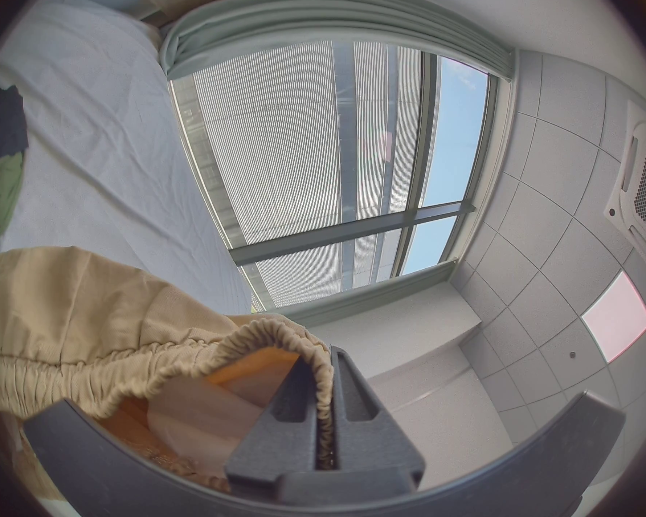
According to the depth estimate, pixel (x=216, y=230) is 44.3 in from the camera.
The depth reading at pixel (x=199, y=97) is 26.9 in.
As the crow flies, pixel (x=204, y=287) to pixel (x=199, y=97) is 40.0 in.
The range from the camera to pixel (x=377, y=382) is 83.0 in.
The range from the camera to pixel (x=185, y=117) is 28.6 in.
